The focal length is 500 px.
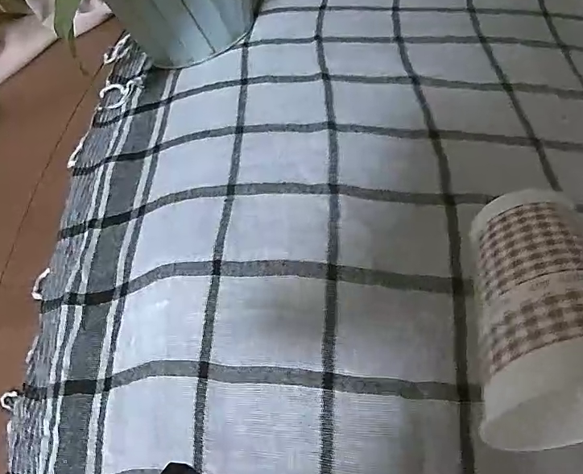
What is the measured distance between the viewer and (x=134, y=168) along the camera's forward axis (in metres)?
0.326

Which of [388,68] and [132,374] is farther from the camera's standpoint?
[388,68]

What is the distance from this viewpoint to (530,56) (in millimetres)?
309

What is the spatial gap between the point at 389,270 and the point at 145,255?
139 millimetres

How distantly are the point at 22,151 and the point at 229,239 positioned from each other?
271 mm

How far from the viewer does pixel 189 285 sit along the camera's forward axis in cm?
25.8

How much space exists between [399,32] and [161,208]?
21.4 cm

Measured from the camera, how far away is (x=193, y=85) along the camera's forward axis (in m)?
0.367

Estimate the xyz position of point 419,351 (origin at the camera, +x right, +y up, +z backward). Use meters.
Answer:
(0.056, -0.051, -0.209)

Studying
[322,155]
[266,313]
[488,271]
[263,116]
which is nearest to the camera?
[488,271]

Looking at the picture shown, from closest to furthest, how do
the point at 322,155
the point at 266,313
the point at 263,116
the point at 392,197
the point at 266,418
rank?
the point at 266,418 → the point at 266,313 → the point at 392,197 → the point at 322,155 → the point at 263,116

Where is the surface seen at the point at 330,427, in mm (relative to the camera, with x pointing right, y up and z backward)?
(15, -81, -200)

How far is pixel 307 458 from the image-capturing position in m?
0.195

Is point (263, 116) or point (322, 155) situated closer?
point (322, 155)

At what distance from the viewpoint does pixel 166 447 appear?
214mm

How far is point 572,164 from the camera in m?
0.249

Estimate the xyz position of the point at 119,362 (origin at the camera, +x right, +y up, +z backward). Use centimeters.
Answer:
(-9.3, -6.1, -24.5)

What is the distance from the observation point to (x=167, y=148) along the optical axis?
1.080 ft

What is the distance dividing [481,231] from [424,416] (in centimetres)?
8.2

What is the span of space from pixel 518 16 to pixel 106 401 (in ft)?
1.285

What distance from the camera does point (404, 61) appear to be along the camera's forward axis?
1.075ft

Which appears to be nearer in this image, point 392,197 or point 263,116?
point 392,197

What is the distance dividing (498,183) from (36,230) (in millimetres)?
311
